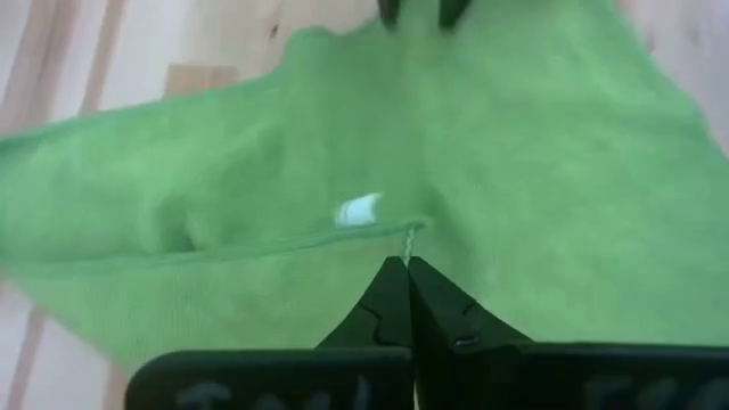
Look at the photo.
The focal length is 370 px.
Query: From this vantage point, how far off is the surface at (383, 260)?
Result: 179mm
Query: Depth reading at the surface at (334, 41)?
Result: 207mm
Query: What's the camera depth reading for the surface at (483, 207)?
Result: 184mm
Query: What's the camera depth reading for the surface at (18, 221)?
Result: 180mm
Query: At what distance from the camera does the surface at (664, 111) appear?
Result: 199mm
